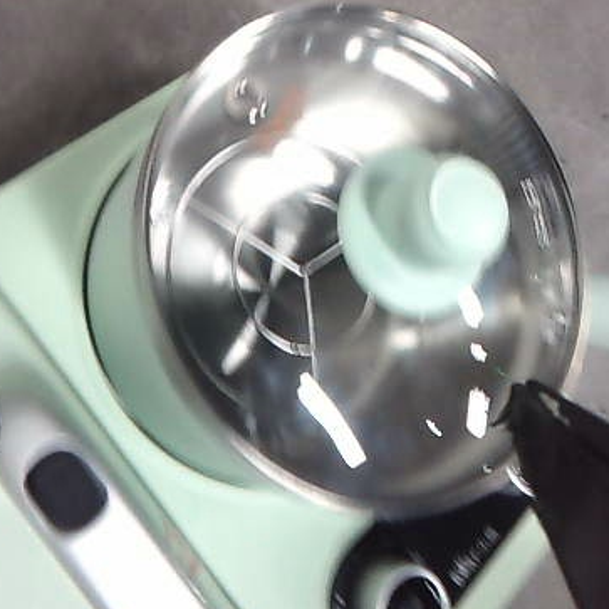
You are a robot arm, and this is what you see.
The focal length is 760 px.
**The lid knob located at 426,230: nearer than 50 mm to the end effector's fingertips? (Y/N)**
N

